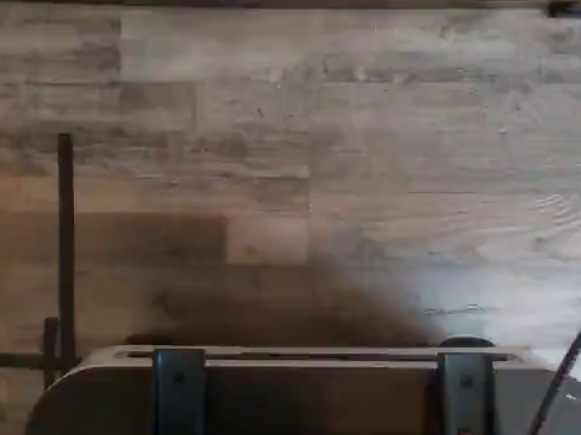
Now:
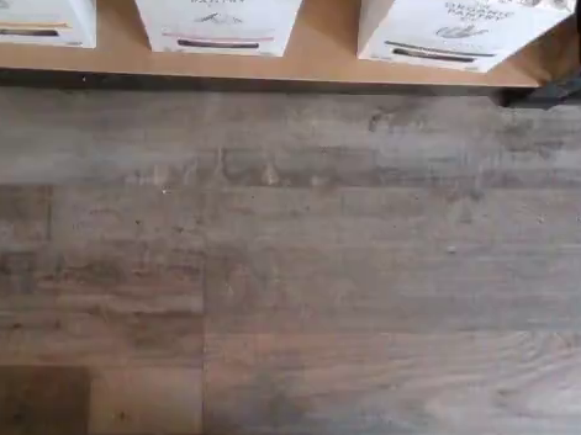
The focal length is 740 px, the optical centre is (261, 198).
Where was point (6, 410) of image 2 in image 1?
[166, 245]
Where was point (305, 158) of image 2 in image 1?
[388, 59]
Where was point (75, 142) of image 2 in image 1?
[212, 48]
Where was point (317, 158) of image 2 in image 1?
[398, 59]
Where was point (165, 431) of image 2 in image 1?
[281, 263]
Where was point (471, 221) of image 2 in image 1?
[520, 109]
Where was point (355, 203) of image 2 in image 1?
[427, 95]
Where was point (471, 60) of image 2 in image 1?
out of view
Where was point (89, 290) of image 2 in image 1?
[224, 160]
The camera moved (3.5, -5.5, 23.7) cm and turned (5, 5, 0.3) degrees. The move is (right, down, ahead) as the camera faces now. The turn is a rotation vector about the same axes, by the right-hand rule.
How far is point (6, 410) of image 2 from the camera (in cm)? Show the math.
Match in image 1: (166, 245)
Lens distortion: small
Without the rotation = (166, 245) rotated by (-5, -5, -0.3) degrees = (99, 312)
Parallax in y = 312 - 410 = -98 px
Pixels from centre = 312 - 198 = 114 px
Depth = (focal length · move down - pixels from centre · move ahead) / parallax = (740 · (-5.5) - 114 · 23.7) / (-98) = (-4070 - 2701.8) / (-98) = -6771.8 / (-98) = 69.1 cm
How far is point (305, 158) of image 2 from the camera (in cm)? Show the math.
Match in image 1: (388, 59)
Lens distortion: small
Without the rotation = (388, 59) rotated by (-5, -5, -0.3) degrees = (321, 126)
Parallax in y = 126 - 158 = -32 px
Pixels from centre = 126 - 198 = -72 px
Depth = (focal length · move down - pixels from centre · move ahead) / parallax = (740 · (-5.5) - (-72) · 23.7) / (-32) = (-4070 - (-1706.4)) / (-32) = -2363.6 / (-32) = 73.9 cm
